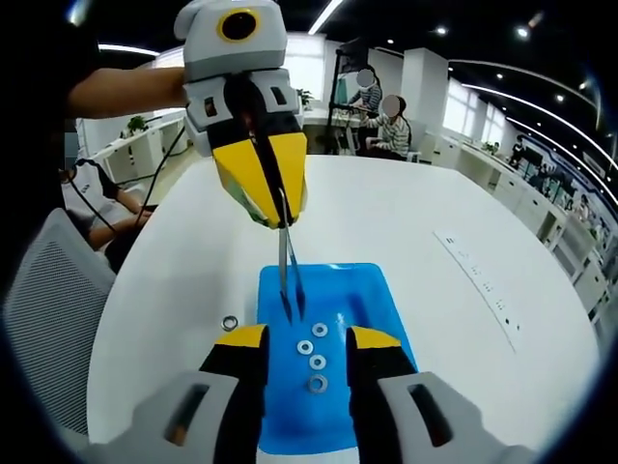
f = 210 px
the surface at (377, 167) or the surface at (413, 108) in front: the surface at (377, 167)
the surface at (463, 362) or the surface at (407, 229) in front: the surface at (463, 362)
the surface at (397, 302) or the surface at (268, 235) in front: the surface at (397, 302)
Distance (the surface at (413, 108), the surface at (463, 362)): 419.9 cm
